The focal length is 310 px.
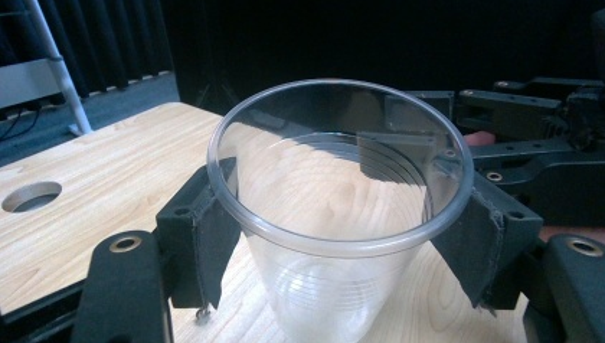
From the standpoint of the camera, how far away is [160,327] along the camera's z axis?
0.048 metres

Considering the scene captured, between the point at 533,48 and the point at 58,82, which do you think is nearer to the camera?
the point at 533,48

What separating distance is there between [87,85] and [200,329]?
2.227 m

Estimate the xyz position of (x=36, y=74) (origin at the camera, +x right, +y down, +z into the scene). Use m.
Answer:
(-1.142, -0.418, 1.340)

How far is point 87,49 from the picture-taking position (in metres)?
1.837

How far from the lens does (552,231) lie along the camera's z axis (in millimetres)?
124

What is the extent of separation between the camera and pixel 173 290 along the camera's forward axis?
2.95 inches

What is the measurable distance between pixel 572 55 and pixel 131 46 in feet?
7.370

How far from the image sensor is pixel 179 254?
0.238 ft

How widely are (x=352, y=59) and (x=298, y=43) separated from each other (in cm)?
22.9

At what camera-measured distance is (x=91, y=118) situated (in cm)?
171.8

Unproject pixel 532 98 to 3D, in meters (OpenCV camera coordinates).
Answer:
(0.120, -0.038, 0.162)

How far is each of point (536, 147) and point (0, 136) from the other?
6.996 feet

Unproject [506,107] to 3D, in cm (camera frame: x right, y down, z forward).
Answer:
(10.9, -3.4, 16.5)

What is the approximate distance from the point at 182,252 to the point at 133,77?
2460 mm

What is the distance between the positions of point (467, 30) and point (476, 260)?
968mm

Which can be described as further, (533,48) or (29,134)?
(29,134)

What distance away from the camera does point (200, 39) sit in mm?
1300

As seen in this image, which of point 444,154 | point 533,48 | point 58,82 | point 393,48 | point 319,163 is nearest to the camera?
point 444,154

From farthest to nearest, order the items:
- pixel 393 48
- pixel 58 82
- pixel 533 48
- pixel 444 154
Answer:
pixel 58 82 → pixel 393 48 → pixel 533 48 → pixel 444 154

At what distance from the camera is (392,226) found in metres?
0.123

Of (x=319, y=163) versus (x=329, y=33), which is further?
(x=329, y=33)

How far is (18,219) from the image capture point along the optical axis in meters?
0.295
